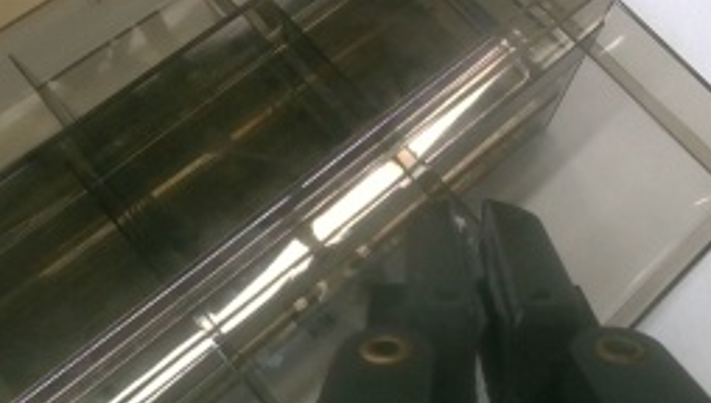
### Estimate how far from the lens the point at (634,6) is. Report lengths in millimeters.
That's 282 mm.

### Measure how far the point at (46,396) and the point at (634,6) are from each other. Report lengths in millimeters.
Somewhere around 282 mm.

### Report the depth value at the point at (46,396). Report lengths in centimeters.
That's 13.6 cm.

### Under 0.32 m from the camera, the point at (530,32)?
yes

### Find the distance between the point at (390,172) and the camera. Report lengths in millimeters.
167 mm, roughly.

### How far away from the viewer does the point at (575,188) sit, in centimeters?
25.3 cm.

